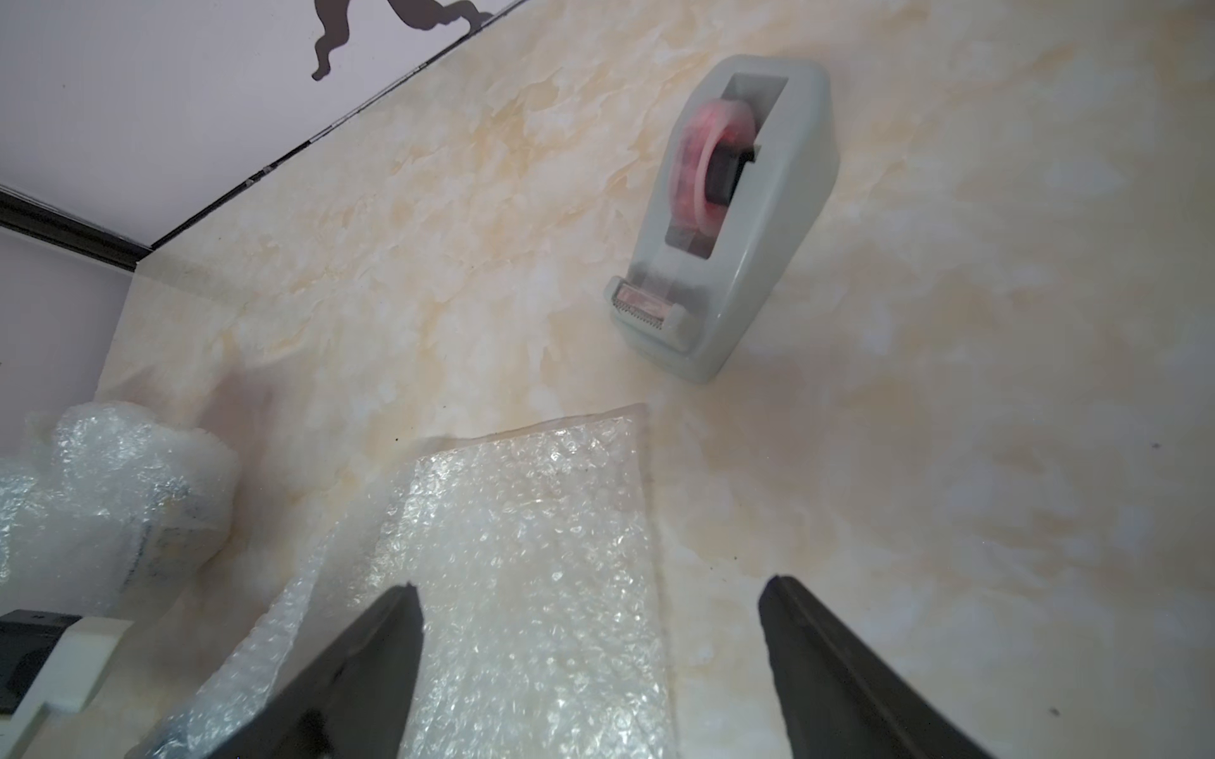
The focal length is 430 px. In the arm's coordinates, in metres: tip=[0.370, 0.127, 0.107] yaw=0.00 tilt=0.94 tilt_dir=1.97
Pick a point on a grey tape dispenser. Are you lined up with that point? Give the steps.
Grey tape dispenser: pixel (730, 217)
Spot straight below the gripper: (705, 584)
Gap right in the image ~ 0.032 m
Gap up in the image ~ 0.127 m
Image right, in the arm's axes = (cos(yaw), sin(yaw)) = (cos(0.00), sin(0.00)) = (1.000, 0.000)
Image up, in the arm's axes = (-sin(yaw), cos(yaw)) = (0.000, 1.000)
Move = gap right * image right + gap up * image up = 0.032 * (1.000, 0.000) + 0.127 * (0.000, 1.000) = (0.032, 0.127) m
Target = tip + move = (0.370, 0.127) + (0.032, 0.127) = (0.402, 0.254) m
Length of the move = sqrt(0.032**2 + 0.127**2) = 0.131 m
Lined up (within 0.02 m)? 0.131 >= 0.02, so no
